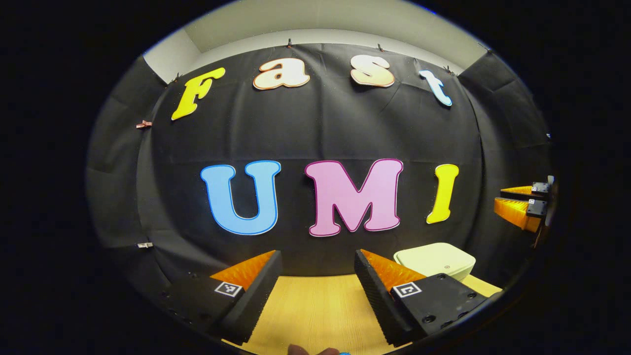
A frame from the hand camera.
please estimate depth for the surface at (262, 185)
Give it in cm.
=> 49.7 cm
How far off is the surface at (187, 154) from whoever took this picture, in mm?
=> 483 mm
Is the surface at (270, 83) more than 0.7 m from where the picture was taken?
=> no
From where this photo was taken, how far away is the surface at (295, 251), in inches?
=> 21.8 in
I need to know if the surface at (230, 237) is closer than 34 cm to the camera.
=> no
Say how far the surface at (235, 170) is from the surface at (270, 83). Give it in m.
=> 0.402 m
